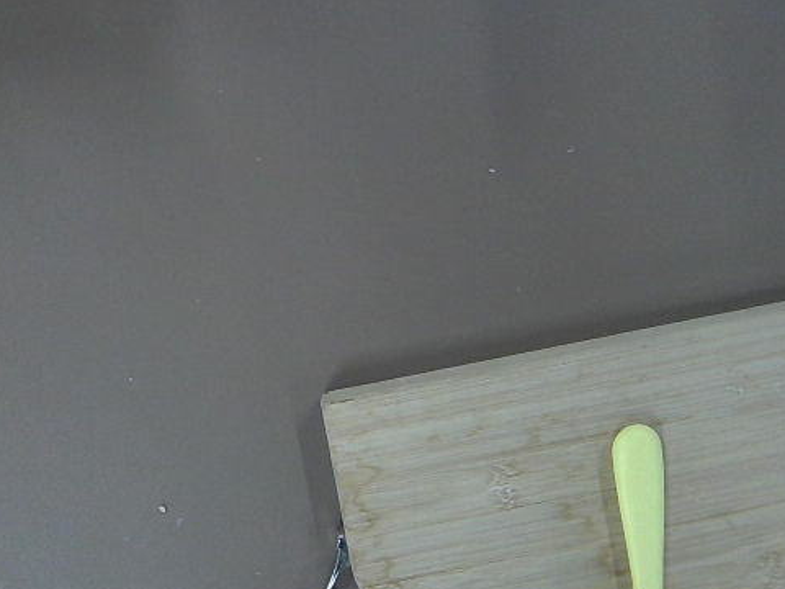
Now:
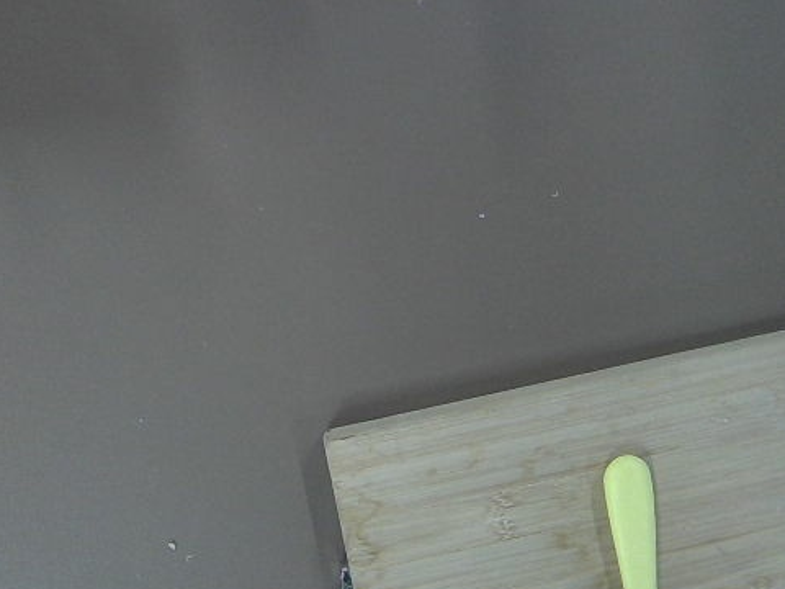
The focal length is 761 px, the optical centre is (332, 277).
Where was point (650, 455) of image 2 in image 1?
[661, 425]
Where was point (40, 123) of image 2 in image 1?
[23, 62]
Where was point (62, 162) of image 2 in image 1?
[48, 105]
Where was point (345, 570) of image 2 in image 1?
[342, 537]
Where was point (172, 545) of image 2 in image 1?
[162, 508]
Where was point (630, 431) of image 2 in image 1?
[641, 399]
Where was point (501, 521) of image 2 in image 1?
[504, 489]
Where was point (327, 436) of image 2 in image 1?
[326, 398]
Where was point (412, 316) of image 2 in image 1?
[417, 275]
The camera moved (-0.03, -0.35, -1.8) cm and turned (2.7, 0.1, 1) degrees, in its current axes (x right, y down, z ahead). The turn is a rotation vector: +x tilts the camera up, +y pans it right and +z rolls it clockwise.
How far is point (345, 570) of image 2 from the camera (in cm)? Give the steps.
In image 1: (342, 537)
Lens distortion: small
With the camera's turn undone = (342, 537) rotated by (-2.7, -0.1, -1) degrees = (346, 578)
Shift in y = 578 - 570 = 8 px, too small to triangulate
Estimated depth: about 35.7 cm
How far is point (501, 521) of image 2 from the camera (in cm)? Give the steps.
In image 1: (504, 489)
Lens distortion: small
With the camera's turn undone = (504, 489) rotated by (-2.7, -0.1, -1) degrees = (509, 525)
Shift in x = 509 - 501 = 8 px, too small to triangulate
Estimated depth: about 34.8 cm
